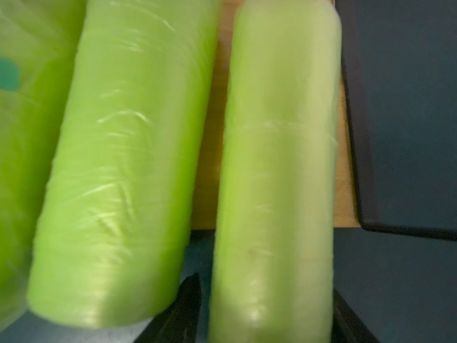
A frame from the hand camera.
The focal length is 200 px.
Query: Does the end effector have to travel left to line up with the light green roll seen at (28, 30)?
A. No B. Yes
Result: B
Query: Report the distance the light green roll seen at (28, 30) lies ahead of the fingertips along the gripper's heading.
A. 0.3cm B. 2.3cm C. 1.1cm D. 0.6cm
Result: B
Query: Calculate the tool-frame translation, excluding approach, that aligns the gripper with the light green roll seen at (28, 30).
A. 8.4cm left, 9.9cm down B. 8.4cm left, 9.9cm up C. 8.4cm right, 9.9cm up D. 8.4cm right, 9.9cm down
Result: B
